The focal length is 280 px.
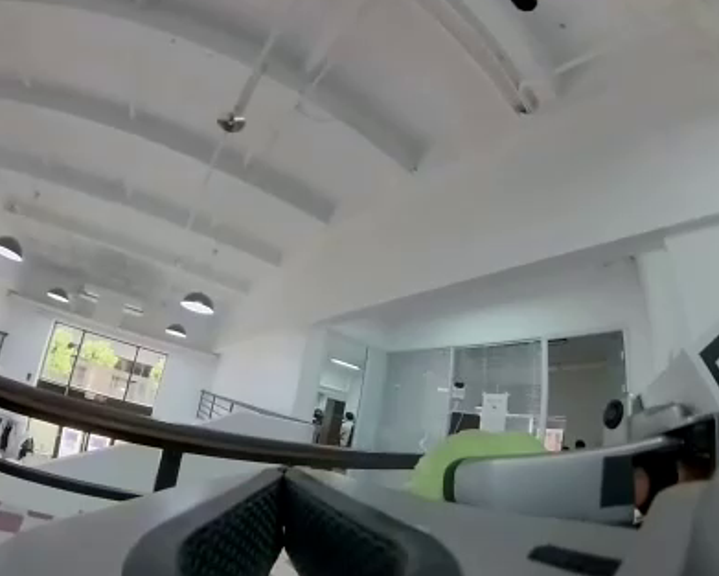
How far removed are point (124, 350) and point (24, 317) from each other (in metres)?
2.621

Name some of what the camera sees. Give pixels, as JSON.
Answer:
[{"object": "vegetable", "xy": [434, 472]}]

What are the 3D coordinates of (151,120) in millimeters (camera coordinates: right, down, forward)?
(-2176, -2047, 2420)

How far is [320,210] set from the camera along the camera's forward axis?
3698mm

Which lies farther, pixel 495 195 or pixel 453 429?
pixel 495 195

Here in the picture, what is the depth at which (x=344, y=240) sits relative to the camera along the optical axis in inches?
133.84

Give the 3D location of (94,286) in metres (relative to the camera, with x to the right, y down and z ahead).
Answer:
(-5.699, -0.287, 4.372)

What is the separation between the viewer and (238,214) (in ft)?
12.353

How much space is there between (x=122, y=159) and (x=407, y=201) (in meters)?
3.575

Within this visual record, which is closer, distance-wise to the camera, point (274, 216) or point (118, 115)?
point (118, 115)

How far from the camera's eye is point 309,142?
2781mm

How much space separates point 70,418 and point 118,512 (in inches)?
29.42

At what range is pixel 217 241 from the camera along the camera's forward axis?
4.029 m

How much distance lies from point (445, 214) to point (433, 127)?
845 millimetres

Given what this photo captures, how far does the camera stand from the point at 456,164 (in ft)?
8.149

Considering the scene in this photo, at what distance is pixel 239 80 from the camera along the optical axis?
215.0 centimetres

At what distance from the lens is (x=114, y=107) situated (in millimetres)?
2187

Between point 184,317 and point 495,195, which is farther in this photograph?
point 184,317
